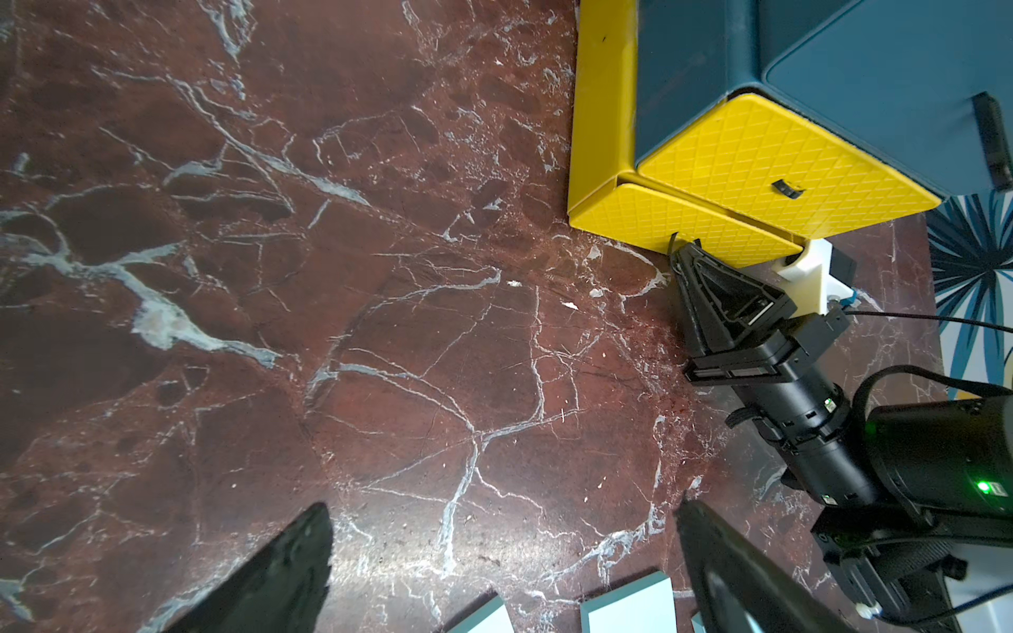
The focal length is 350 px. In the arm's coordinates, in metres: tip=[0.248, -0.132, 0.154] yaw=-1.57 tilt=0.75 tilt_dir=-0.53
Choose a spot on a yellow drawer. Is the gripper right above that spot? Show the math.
Yellow drawer: pixel (631, 214)
Going straight down, the gripper lands at: (409, 436)
Gap right in the picture ≈ 0.145 m
Gap up in the picture ≈ 0.144 m
Picture right, in the arm's axes = (cos(yaw), sin(yaw)) = (cos(-1.57), sin(-1.57)) = (0.001, -1.000)
Picture up, in the arm's axes = (-sin(yaw), cos(yaw)) = (1.000, 0.001)
Move = gap right × picture right + gap up × picture up = 0.145 × (0.001, -1.000) + 0.144 × (1.000, 0.001) = (0.144, -0.145) m
Target = tip + move = (0.248, -0.132) + (0.144, -0.145) = (0.392, -0.277) m
Length of the move = √(0.144² + (-0.145)²) = 0.204 m
Lined up (within 0.02 m)? 0.204 ≥ 0.02, so no
